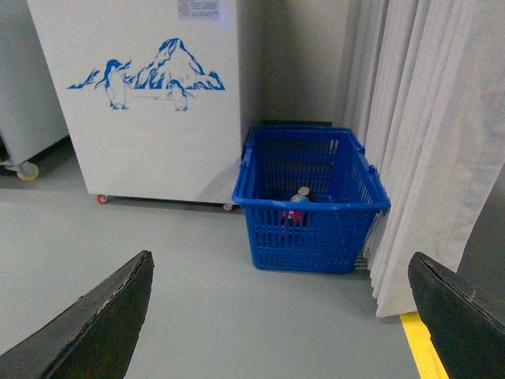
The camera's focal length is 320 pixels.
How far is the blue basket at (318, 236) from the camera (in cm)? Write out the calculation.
Actual span ≈ 32.0 cm
Edges: (233, 194), (389, 203)
Span in the image = sqrt((389 - 233)^2 + (203 - 194)^2) = 156 px
Depth = focal length * actual span / span in the image = 320 * 32.0 / 156 = 65.6 cm
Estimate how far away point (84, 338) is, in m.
0.07
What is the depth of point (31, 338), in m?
0.07
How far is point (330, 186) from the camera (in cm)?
104.3
